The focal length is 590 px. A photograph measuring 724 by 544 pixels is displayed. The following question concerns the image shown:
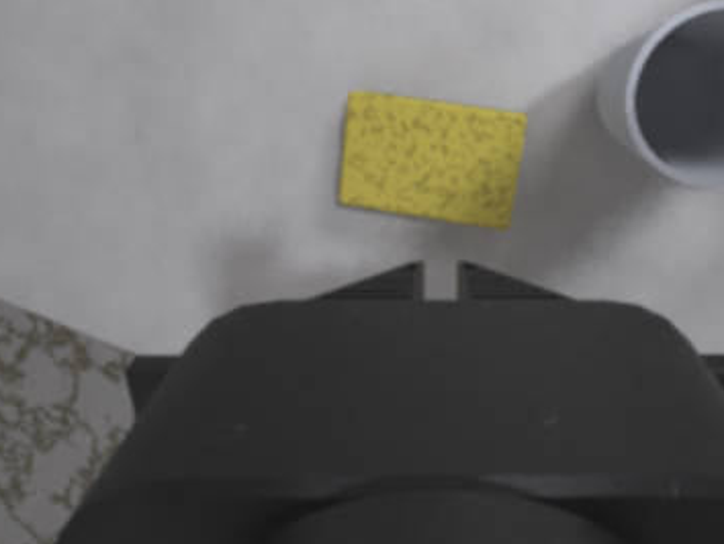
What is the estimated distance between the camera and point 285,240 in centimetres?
38.5

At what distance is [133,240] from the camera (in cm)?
41.7

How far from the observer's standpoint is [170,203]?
1.314 feet

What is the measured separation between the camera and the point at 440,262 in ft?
1.178

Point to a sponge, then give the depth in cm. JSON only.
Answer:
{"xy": [432, 158], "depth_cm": 31.6}

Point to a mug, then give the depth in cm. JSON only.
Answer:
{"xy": [718, 95], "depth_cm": 28.1}

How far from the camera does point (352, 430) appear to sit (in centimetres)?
7.5

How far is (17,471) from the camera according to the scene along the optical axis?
5.026 feet
